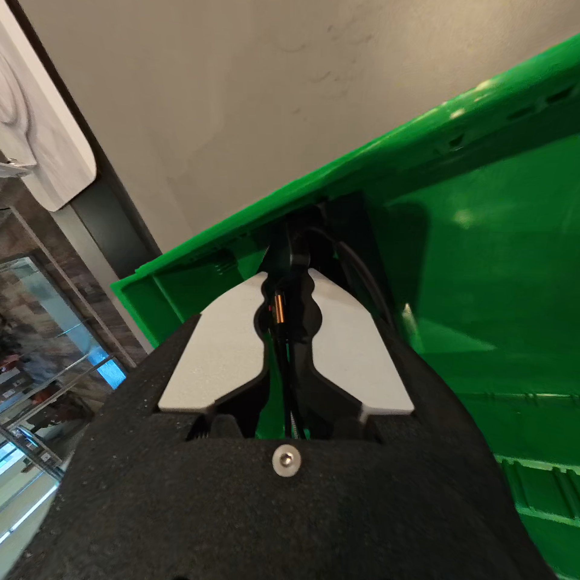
Query: Which object lies further away from the lens, the black usb hub at <284, 251> or the white rounded plate at <40, 125>?
Result: white rounded plate
Query: Order the point at <412, 27> and the green crate at <470, 282> by distance to the camera: which is closest?
Result: point at <412, 27>
Query: In this picture, how far from the camera is the point at <323, 203> (inches)? Round it.
Result: 7
Query: Any idea how far the point at <323, 203> is from the white rounded plate at <40, 125> (inches)? Round it.
Result: 12
Query: Which is nearer to the camera, would you say: the point at <335, 73> or the point at <30, 509>?
Result: point at <335, 73>
